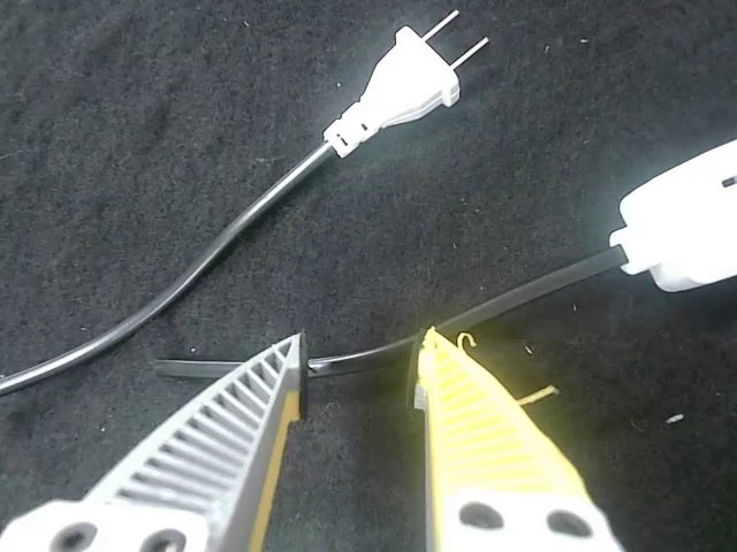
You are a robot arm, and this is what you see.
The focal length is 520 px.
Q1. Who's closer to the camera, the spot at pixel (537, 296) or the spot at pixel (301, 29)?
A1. spot at pixel (537, 296)

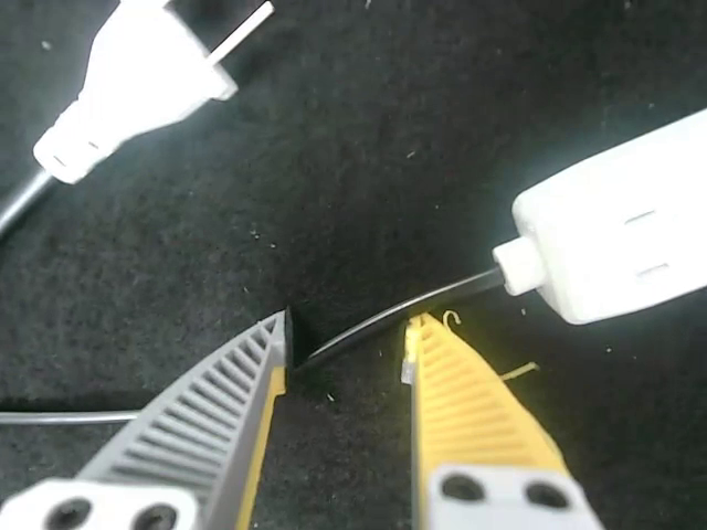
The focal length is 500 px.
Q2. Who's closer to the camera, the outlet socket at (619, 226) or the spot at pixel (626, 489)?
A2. outlet socket at (619, 226)

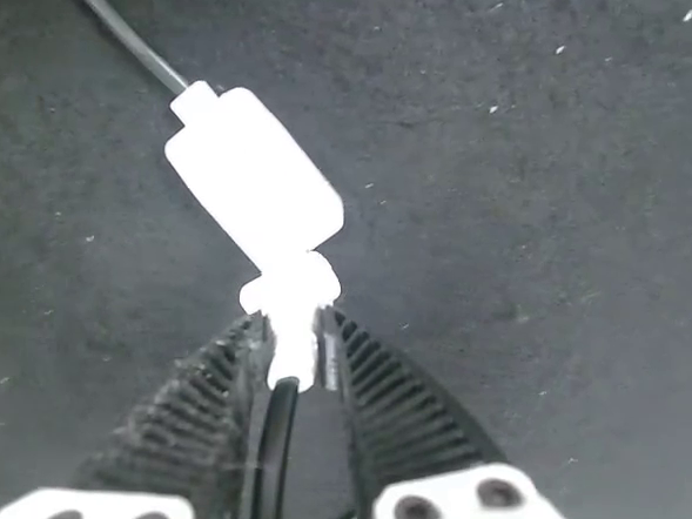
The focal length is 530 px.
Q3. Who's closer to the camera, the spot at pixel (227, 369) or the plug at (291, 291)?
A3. spot at pixel (227, 369)

